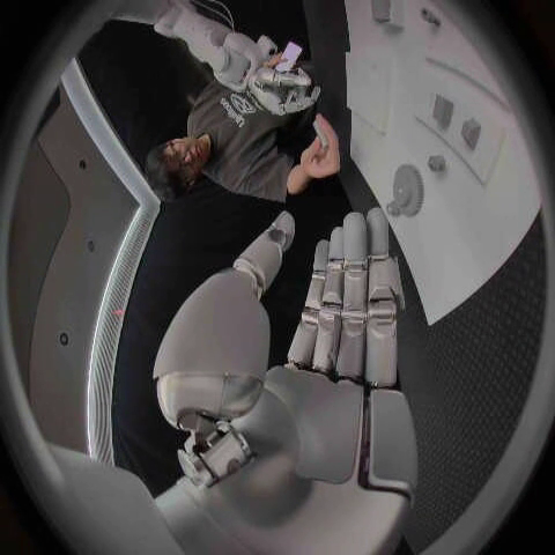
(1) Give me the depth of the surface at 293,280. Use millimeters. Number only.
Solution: 611
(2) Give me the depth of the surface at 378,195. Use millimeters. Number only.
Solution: 228
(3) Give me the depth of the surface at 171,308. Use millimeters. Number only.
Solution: 739
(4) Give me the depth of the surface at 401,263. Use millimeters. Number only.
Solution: 205
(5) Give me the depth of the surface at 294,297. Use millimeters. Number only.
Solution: 587
